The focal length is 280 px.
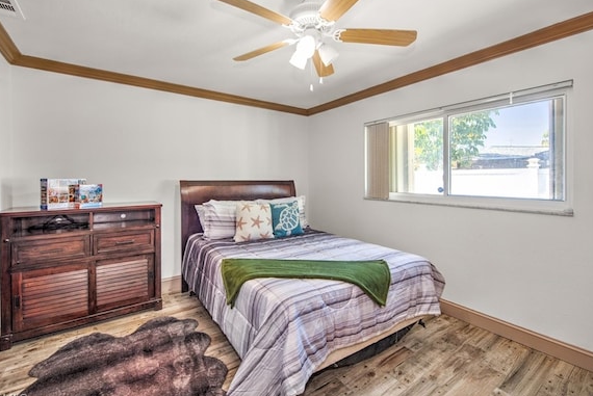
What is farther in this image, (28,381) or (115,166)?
(115,166)

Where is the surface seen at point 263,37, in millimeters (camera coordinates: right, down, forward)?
(-261, -1261, 2179)

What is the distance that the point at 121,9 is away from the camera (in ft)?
5.93

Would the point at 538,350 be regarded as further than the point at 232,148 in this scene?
No

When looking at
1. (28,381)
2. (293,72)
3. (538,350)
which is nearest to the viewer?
(28,381)

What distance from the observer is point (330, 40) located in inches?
89.2

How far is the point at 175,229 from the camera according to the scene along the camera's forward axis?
330 centimetres

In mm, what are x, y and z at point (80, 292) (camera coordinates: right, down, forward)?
(-1849, 806, 2394)

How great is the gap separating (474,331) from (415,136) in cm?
198

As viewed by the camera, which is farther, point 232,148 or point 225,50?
point 232,148

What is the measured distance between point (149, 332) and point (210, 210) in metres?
1.23

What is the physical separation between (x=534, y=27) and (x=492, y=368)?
8.09 feet

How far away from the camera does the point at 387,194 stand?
11.0ft

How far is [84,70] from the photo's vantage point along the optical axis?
8.87ft

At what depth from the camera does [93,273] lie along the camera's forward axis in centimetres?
245

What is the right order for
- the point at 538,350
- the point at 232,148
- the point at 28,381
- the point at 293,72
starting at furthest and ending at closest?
the point at 232,148
the point at 293,72
the point at 538,350
the point at 28,381

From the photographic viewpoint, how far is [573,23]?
6.47 feet

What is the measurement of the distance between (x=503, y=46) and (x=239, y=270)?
107 inches

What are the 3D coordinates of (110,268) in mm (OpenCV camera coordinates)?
(-1687, 638, 2540)

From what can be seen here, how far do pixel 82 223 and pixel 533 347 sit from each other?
3897 millimetres

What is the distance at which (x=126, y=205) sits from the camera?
8.66 ft

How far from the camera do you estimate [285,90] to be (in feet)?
11.5

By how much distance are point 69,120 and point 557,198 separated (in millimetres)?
4321
